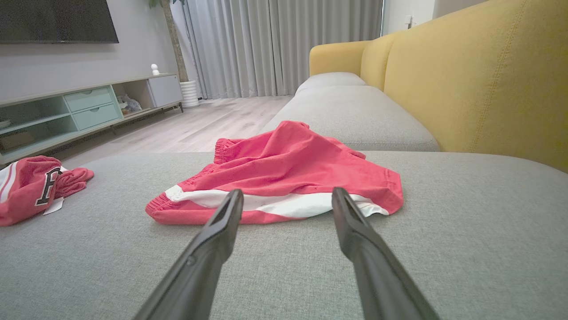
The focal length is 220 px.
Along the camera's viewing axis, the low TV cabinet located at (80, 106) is 1.74 meters out.
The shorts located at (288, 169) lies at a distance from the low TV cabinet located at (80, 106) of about 2.29 meters.
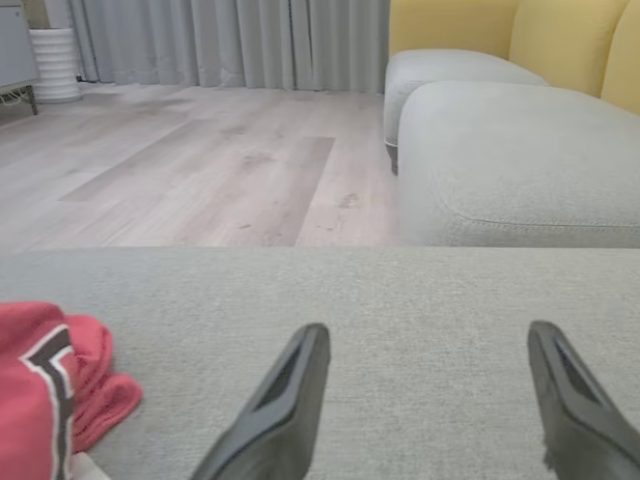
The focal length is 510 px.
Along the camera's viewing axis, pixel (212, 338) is 0.28 meters out.
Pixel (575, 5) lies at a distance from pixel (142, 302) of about 1.89 meters.
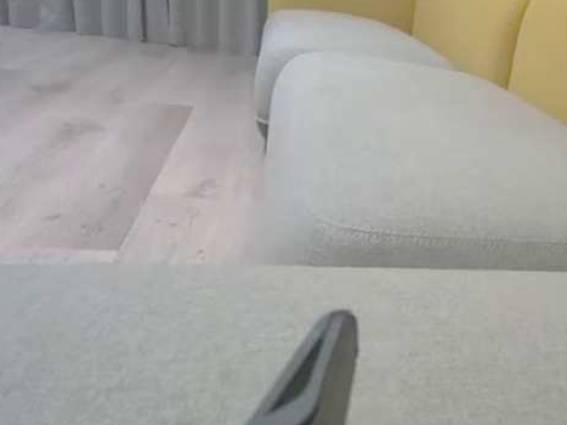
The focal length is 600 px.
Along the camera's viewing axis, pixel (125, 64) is 2.96 meters out.
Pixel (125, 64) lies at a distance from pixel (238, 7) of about 0.89 meters.
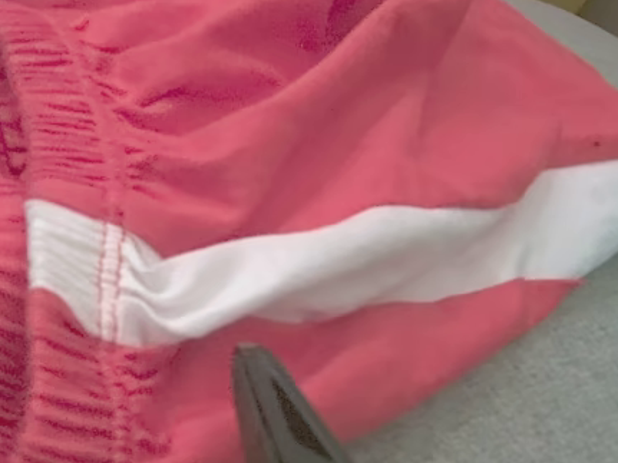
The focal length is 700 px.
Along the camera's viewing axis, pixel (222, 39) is 0.16 meters out.
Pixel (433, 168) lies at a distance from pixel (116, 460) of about 0.11 meters.
